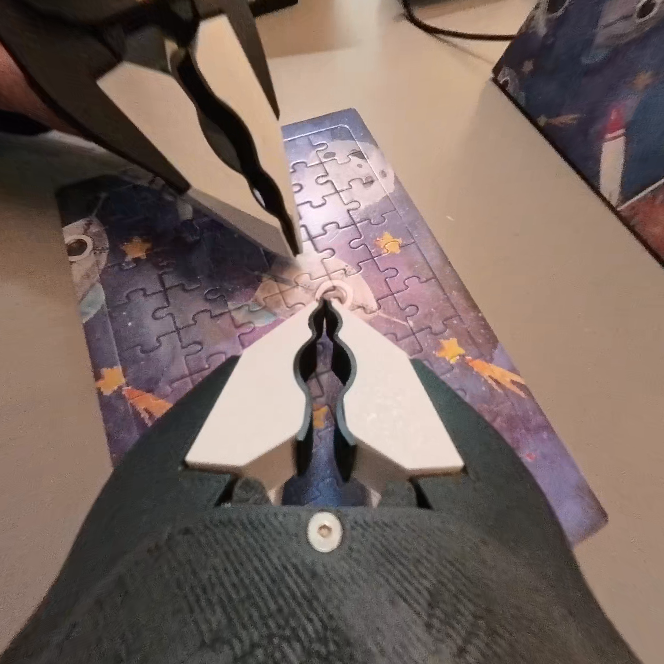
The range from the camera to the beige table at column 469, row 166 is 22 centimetres.
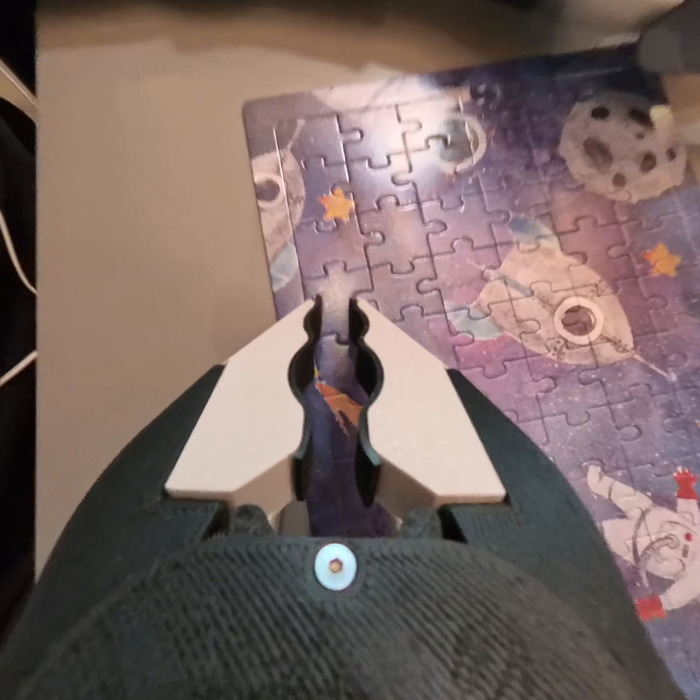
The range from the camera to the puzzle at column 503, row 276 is 16 centimetres.
